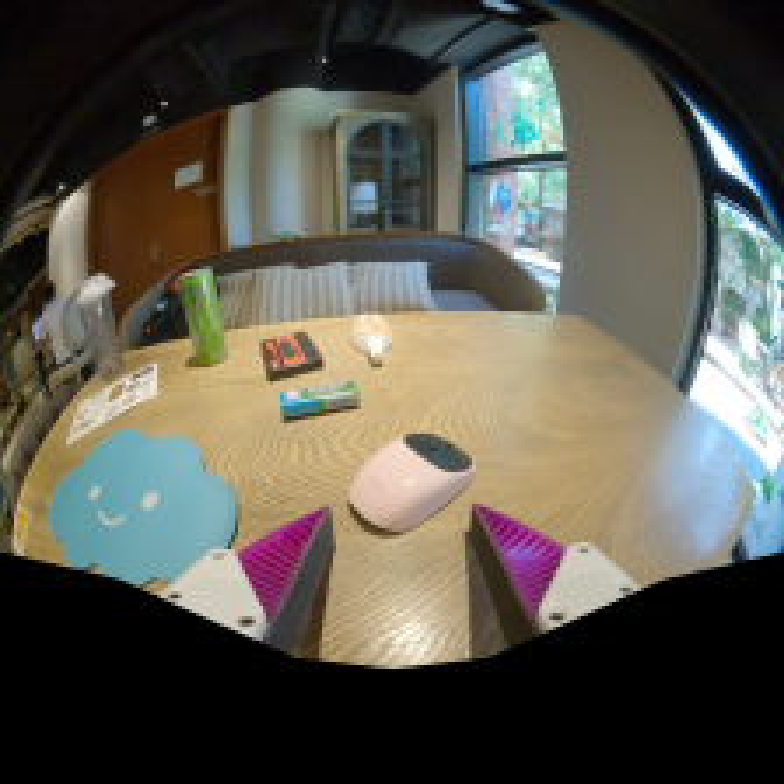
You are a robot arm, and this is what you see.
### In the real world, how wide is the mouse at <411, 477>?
Around 5.9 cm

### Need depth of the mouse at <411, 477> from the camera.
Around 20.8 cm

